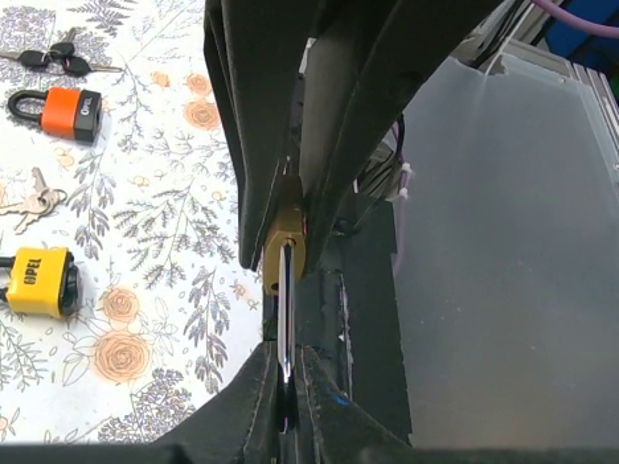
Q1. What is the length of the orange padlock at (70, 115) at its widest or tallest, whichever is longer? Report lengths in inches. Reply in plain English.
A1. The span of the orange padlock at (70, 115) along its longest direction is 2.9 inches.

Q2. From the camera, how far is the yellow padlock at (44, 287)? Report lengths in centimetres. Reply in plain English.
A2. In camera coordinates, the yellow padlock at (44, 287) has a depth of 35.3 centimetres.

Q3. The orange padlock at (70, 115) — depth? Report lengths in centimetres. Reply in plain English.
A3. The camera is separated from the orange padlock at (70, 115) by 43.2 centimetres.

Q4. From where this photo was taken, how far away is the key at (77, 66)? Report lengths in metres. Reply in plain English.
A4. Measured from the camera, the key at (77, 66) is 0.476 metres away.

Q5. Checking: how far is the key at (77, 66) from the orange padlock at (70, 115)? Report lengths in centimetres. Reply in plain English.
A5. The distance separating the key at (77, 66) and the orange padlock at (70, 115) is roughly 7.6 centimetres.

